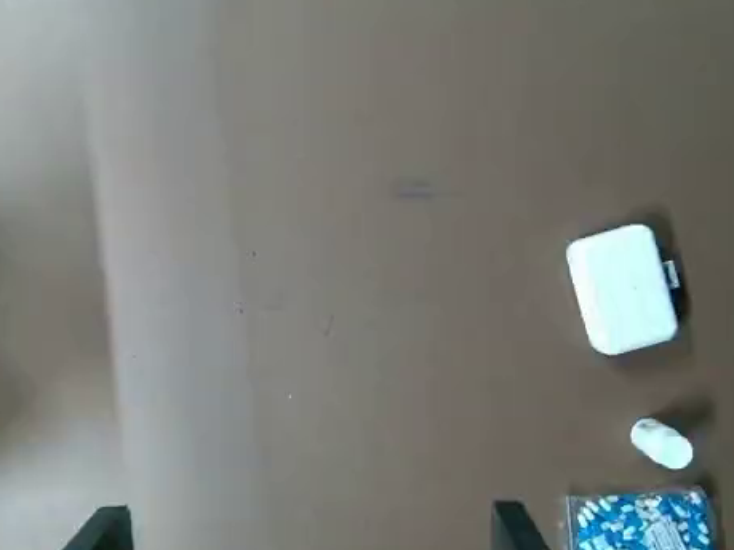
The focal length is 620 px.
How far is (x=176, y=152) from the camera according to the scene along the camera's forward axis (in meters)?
0.59

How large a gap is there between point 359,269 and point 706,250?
1.068 feet

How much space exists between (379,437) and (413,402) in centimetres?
4.7

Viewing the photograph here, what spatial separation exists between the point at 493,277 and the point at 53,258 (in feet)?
1.39

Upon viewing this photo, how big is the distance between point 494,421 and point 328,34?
39.9 centimetres

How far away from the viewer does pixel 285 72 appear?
59.0cm

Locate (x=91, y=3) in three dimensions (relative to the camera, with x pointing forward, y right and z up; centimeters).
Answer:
(59.2, -26.5, 26.1)

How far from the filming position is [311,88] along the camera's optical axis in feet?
1.93

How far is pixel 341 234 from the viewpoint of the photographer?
59.0 centimetres

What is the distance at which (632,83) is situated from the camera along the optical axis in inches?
23.06

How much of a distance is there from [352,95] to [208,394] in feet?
1.04

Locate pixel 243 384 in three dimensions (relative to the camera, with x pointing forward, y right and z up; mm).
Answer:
(592, -119, -106)

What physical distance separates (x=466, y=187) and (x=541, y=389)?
204 millimetres

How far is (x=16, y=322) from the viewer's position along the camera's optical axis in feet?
1.95

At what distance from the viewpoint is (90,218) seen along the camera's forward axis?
59.3 centimetres

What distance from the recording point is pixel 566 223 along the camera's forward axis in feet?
1.93

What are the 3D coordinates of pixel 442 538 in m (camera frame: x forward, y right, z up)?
(0.589, 0.072, -0.253)

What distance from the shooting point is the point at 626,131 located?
58.6 centimetres
